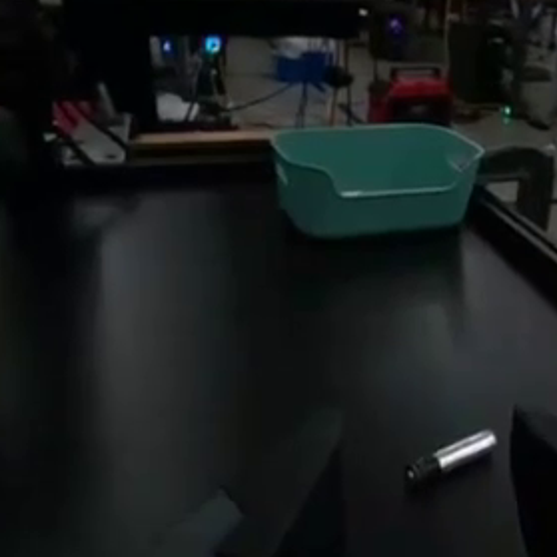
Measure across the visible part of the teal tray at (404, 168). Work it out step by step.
Physical size ≈ 14.9 cm
Edges: (278, 185), (476, 174)
Apparent size = √((476 − 278)² + (185 − 174)²) = 198 px
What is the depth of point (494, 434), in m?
0.304
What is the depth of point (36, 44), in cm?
49.4
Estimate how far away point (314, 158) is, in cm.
54.0
